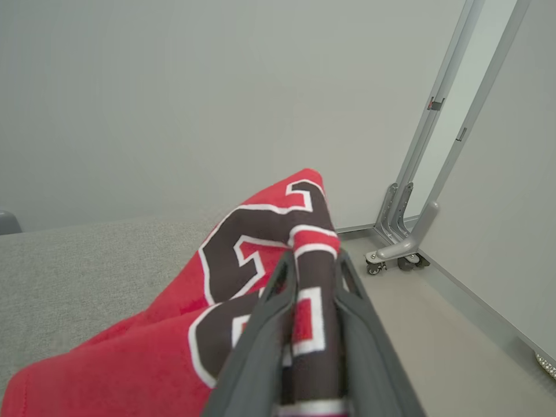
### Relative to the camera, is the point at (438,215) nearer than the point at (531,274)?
no

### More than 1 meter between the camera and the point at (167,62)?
no

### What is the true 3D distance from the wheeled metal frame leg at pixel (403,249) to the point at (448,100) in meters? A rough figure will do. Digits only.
0.41

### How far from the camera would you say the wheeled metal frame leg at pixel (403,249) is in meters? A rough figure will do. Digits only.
0.79

